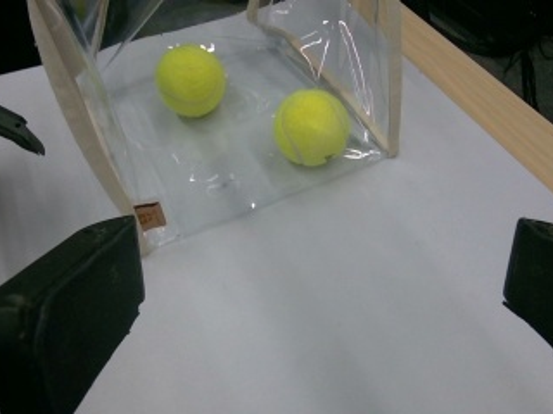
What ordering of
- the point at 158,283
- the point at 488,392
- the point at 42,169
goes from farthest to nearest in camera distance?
the point at 42,169
the point at 158,283
the point at 488,392

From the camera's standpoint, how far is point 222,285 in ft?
0.954

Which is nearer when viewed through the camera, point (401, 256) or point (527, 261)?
point (527, 261)

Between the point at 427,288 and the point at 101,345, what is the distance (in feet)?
0.865

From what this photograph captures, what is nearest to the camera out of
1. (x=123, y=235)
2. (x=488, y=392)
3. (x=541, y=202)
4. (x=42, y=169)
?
(x=123, y=235)

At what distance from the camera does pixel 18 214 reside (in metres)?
0.328

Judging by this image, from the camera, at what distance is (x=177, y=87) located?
1.155ft

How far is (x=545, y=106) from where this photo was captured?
1287 mm

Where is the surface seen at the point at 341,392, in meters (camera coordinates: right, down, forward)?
(0.043, 0.124, 0.248)

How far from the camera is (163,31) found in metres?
0.469

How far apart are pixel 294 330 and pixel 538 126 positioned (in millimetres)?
357

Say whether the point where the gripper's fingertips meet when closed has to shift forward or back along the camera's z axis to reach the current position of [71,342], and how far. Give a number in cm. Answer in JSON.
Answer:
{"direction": "back", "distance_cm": 4.9}

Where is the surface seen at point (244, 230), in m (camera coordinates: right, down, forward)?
(-0.026, 0.020, 0.316)

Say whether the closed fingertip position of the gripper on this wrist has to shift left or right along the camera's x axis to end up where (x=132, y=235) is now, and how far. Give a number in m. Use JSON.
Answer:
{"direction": "left", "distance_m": 0.045}

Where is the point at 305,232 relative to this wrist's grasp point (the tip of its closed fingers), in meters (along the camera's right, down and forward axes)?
(0.011, 0.015, 0.202)

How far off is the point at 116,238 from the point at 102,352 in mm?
22

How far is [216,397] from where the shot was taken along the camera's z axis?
249 mm

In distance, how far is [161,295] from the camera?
0.943 feet

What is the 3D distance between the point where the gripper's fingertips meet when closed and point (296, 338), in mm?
179

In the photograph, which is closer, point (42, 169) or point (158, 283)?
point (158, 283)

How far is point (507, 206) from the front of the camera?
32.4 cm

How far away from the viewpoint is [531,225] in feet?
0.263

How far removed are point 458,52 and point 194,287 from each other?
441 mm

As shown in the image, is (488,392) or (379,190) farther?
(379,190)

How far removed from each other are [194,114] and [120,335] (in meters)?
0.322

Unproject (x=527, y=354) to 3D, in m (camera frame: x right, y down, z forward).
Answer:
(0.178, 0.105, 0.257)

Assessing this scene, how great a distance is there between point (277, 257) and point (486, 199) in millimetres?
195
